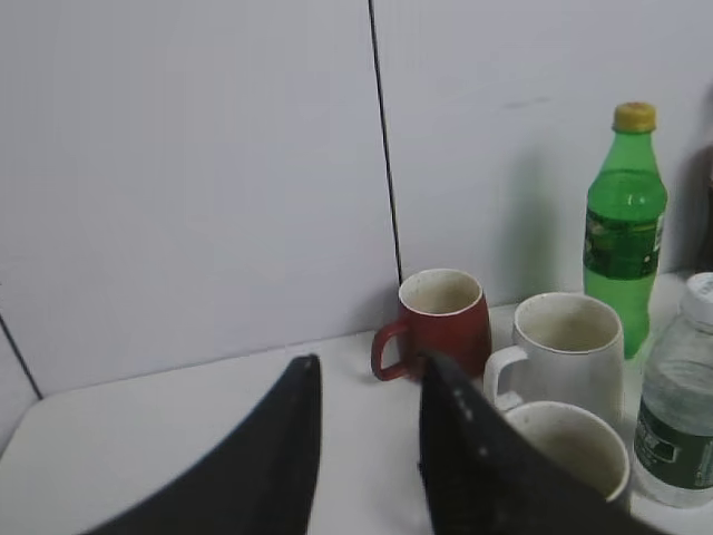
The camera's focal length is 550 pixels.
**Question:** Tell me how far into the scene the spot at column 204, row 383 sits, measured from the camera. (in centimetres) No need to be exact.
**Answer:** Estimated at 56 centimetres.

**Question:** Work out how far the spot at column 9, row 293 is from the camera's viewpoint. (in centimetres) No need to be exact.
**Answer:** Its depth is about 52 centimetres.

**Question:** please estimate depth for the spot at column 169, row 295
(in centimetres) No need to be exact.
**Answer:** Depth: 55 centimetres.

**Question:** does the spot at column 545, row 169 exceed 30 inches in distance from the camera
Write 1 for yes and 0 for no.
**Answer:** 0

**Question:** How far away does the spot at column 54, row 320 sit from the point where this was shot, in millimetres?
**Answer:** 539 millimetres or so.

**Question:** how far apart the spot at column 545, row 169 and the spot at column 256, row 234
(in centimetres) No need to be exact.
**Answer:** Roughly 30 centimetres in a straight line.

